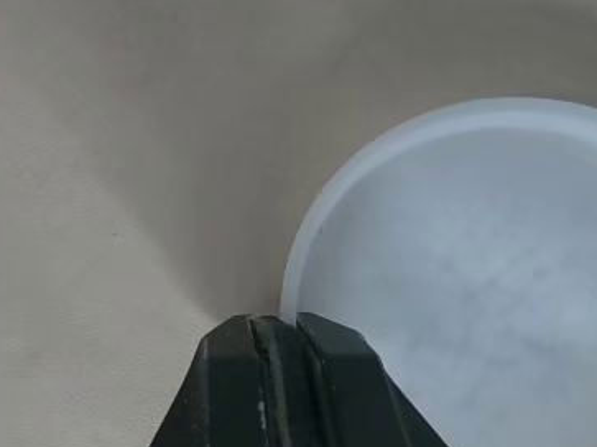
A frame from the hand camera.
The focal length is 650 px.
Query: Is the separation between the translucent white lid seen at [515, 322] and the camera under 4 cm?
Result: no
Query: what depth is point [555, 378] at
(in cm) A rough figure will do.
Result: 10 cm
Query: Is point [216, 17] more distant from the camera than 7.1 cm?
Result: yes
